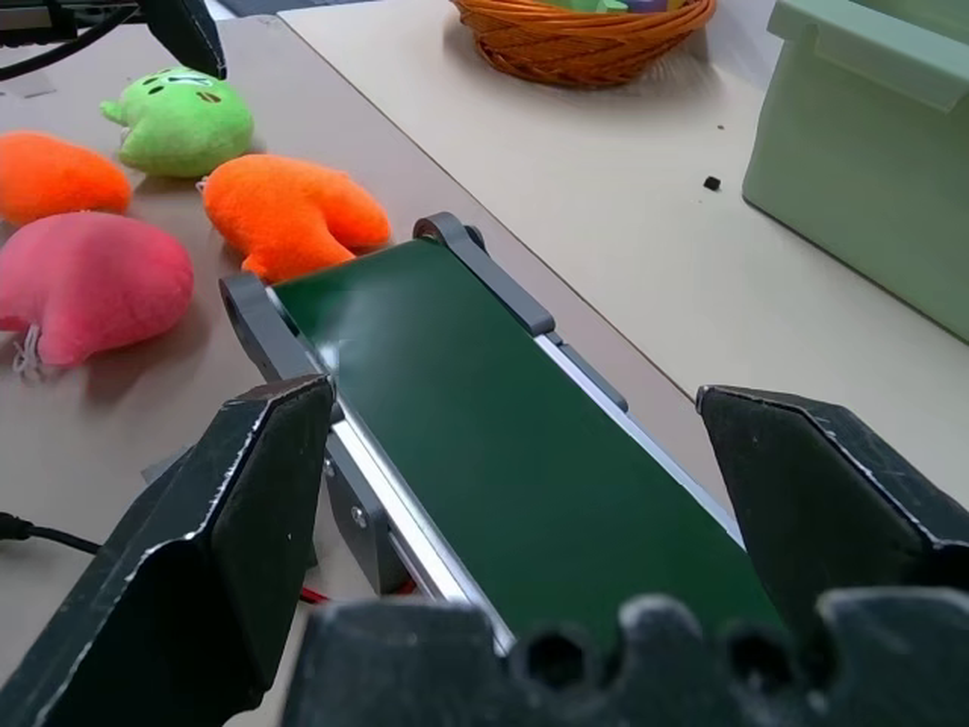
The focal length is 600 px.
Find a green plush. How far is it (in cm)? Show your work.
Pixel: (186, 123)
Opposite edges: (119, 148), (241, 99)
Size in the image = √((241 − 119)² + (148 − 99)²) = 131 px
Real size ≈ 8.8 cm
Distance = focal length × real size / size in the image = 600 × 8.8 / 131 = 40.3 cm
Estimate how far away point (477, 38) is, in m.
0.566
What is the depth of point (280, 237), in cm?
32.5
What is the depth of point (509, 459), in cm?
22.1
